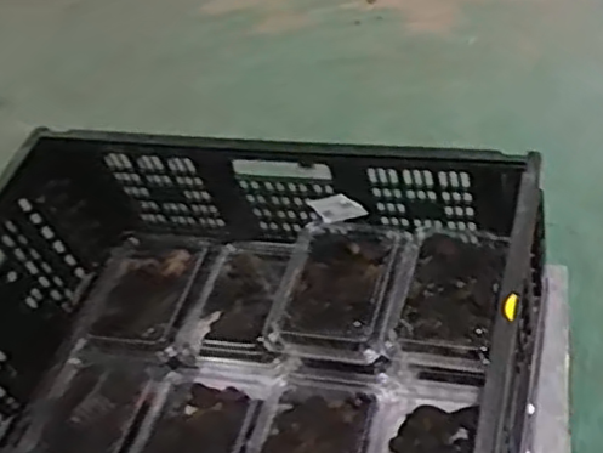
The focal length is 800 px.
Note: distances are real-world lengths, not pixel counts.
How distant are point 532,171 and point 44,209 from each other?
23.60 inches

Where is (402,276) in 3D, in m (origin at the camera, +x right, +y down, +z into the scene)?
(0.113, 0.055, 0.895)

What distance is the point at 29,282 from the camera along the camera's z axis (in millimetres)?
1035

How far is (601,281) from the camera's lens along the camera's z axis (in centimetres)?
162.8

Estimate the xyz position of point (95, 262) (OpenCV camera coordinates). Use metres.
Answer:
(-0.262, 0.048, 1.157)

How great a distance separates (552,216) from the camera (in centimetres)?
173.2

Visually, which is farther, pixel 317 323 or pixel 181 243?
pixel 181 243

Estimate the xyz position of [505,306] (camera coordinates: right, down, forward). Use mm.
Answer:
(179, 71, 695)

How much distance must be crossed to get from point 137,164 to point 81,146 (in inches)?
2.64

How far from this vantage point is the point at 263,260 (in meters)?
1.065

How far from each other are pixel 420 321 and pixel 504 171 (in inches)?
7.24

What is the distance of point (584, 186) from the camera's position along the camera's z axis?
174.8 centimetres

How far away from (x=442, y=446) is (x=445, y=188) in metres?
0.272

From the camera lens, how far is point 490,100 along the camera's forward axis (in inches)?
86.05

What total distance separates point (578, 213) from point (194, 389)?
108.0 centimetres

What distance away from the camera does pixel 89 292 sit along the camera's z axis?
3.710 ft

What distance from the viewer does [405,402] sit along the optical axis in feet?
2.868

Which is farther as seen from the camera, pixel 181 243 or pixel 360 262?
pixel 181 243

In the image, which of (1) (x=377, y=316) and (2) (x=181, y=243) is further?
(2) (x=181, y=243)

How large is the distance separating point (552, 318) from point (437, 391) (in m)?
0.200

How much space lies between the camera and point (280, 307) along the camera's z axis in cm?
90.9
